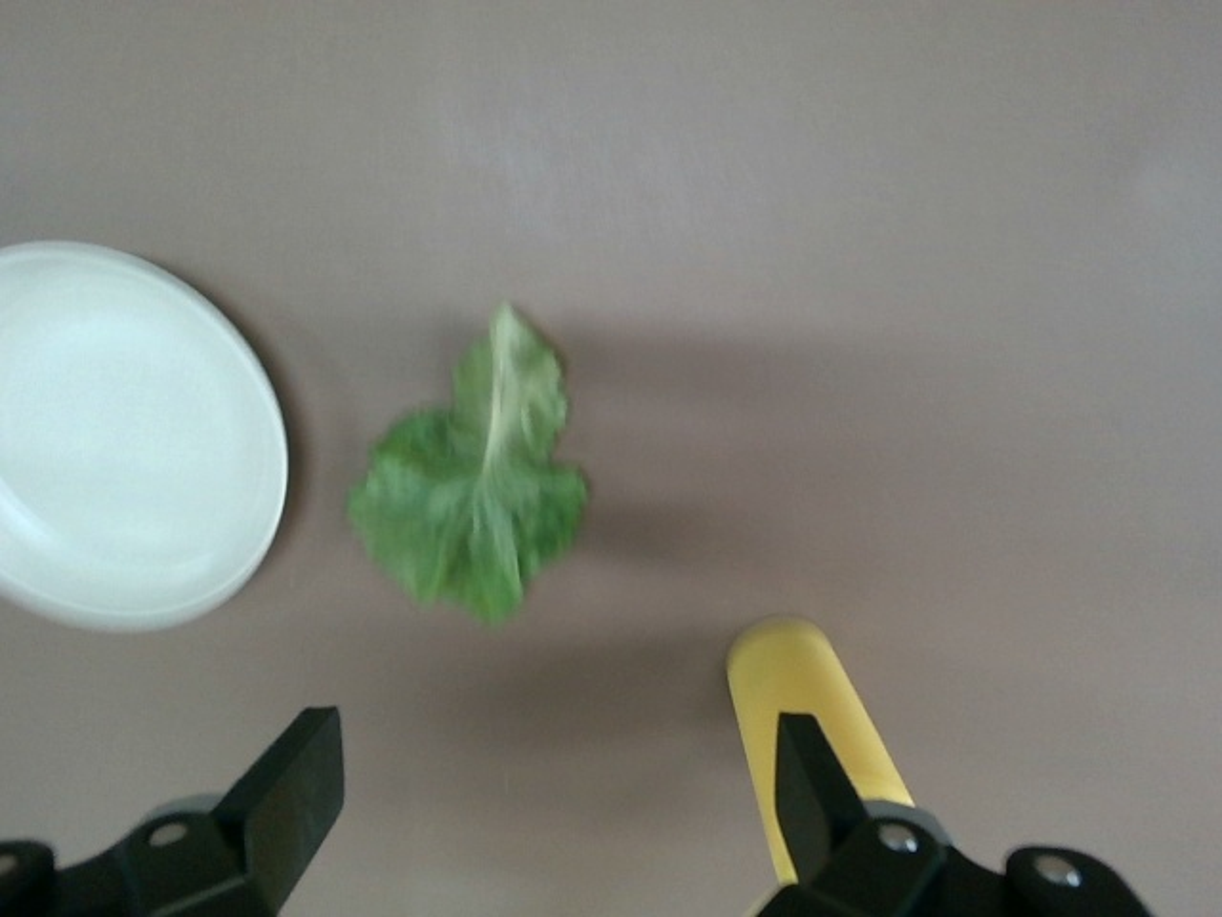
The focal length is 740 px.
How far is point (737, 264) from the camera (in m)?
0.371
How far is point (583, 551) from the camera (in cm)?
41.4
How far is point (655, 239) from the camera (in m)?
0.368
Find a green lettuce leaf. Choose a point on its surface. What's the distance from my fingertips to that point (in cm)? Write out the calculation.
Where the fingertips would meet: at (567, 731), depth ≈ 16.4 cm
Green lettuce leaf: at (474, 478), depth ≈ 40.0 cm
Forward = object depth - fingertip depth = 40.0 - 16.4 = 23.6 cm
Right of the fingertips ≈ -6.5 cm
Down from the fingertips ≈ -5.1 cm
Straight-line distance = sqrt(forward^2 + right^2 + down^2) = sqrt(23.6^2 + (-6.5)^2 + (-5.1)^2) = 25.0 cm
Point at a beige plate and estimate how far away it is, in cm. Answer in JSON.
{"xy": [126, 430], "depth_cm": 39.0}
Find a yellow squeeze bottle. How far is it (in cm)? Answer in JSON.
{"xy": [783, 673], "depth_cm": 38.7}
